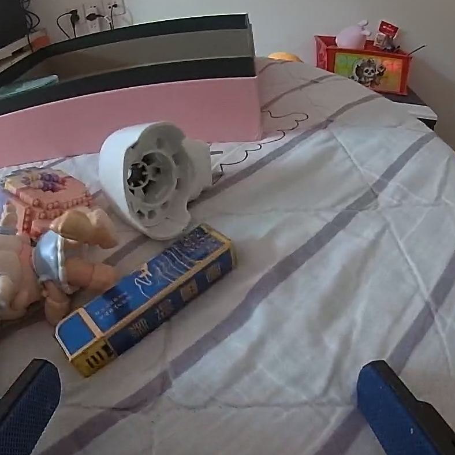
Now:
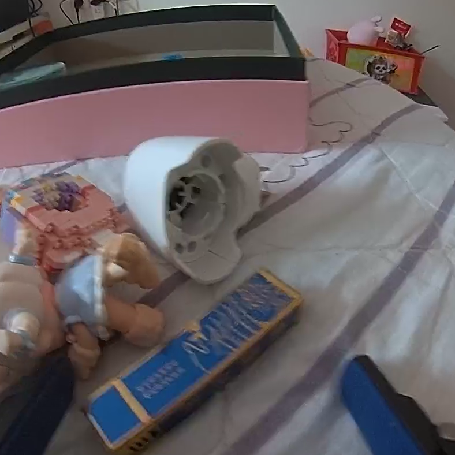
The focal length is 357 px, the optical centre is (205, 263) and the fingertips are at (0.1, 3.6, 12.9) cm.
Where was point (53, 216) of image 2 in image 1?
[39, 194]
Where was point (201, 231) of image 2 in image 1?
[158, 200]
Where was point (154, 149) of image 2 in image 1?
[118, 136]
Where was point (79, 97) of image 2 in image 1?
[68, 102]
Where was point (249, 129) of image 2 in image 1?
[206, 121]
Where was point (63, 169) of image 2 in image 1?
[54, 165]
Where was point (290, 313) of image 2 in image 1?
[224, 256]
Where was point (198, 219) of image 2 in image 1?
[156, 192]
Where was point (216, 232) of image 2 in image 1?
[171, 202]
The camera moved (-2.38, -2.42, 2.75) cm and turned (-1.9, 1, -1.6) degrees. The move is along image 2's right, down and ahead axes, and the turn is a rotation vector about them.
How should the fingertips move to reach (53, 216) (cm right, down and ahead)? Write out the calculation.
In image 1: (39, 194)
Lens distortion: too large to triangulate
Depth by eye ~ 13.5 cm
Right of the camera ~ -6.2 cm
Down from the camera ~ -1.9 cm
Offset = (right, down, depth) - fingertips = (-6.2, -1.9, 13.5) - (0.1, 3.6, 12.9) = (-6.3, -5.5, 0.6) cm
Between the fingers? no
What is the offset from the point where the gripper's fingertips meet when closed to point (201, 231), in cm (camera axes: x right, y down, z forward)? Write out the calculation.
In image 1: (158, 200)
Lens distortion: small
Without the rotation = (158, 200) rotated by (1.9, -1, 1.6) degrees = (153, 186)
Parallax in x = 153 - 201 = -48 px
Pixels from centre = 153 - 205 = -52 px
Depth = (focal length * move right - pixels from centre * move ahead) / parallax = (357 * (-2.38) - (-52) * 2.75) / (-48) = (-849.66 - (-143)) / (-48) = -706.66 / (-48) = 14.7 cm
Right of the camera = (x - centre x) * depth / focal length = (201 - 205) * 14.7 / 357 = -0.2 cm
Down from the camera = (y - centre y) * depth / focal length = (231 - 263) * 14.7 / 357 = -1.3 cm
Offset = (right, down, depth) - fingertips = (-0.2, -1.3, 14.7) - (0.1, 3.6, 12.9) = (-0.3, -4.9, 1.8) cm
Between the fingers? no
